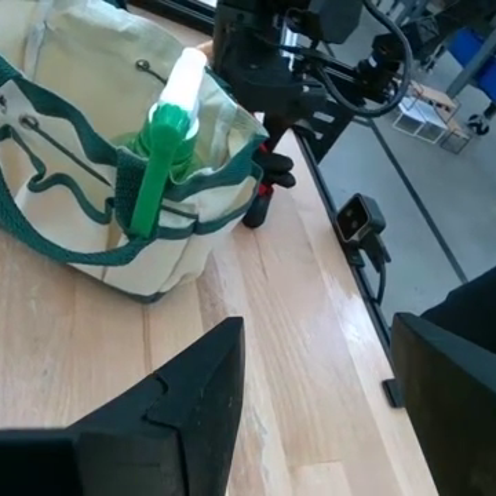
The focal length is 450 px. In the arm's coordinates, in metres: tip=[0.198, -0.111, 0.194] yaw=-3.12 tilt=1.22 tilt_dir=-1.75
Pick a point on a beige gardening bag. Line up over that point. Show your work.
Beige gardening bag: at (54, 68)
Where the gripper would land: below the image
Error right in the image: about -0.134 m
Error up in the image: about 0.266 m
Image right, in the arm's axes = (cos(yaw), sin(yaw)) = (cos(-3.12), sin(-3.12)) = (-1.000, -0.022)
Image up, in the arm's axes = (-sin(yaw), cos(yaw)) = (0.022, -1.000)
Move = error right * image right + error up * image up = -0.134 * (-1.000, -0.022) + 0.266 * (0.022, -1.000) = (0.140, -0.263) m
Target = tip + move = (0.198, -0.111) + (0.140, -0.263) = (0.338, -0.374) m
Length of the move = sqrt(0.140^2 + (-0.263)^2) = 0.298 m
Lined up to begin with (within 0.02 m)? 0.298 >= 0.02, so no
